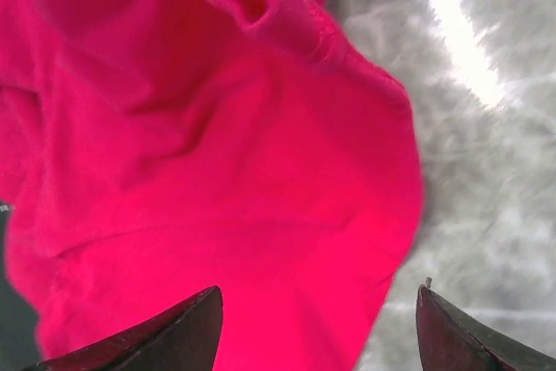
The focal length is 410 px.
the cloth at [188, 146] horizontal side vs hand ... Left
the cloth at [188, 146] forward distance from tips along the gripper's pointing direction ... 4 in
